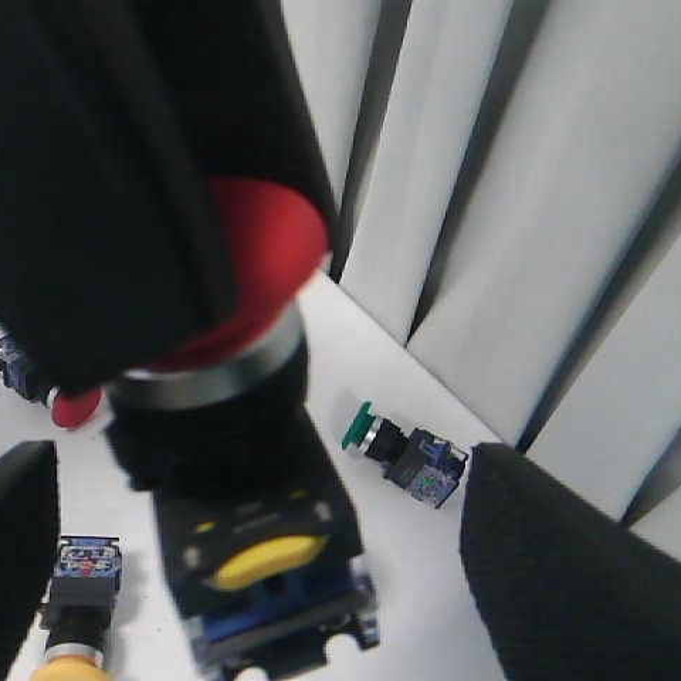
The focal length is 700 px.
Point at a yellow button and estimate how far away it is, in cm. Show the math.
Location: (283, 554)
Endpoints: (213, 579), (327, 537)
Size in the image = sqrt((327 - 213)**2 + (579 - 537)**2) = 121 px
True size ~ 2.2 cm
Distance from the camera = focal length * true size / size in the image = 700 * 2.2 / 121 = 12.7 cm
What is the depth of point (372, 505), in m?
0.461
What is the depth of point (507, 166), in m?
0.436
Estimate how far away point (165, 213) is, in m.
0.074
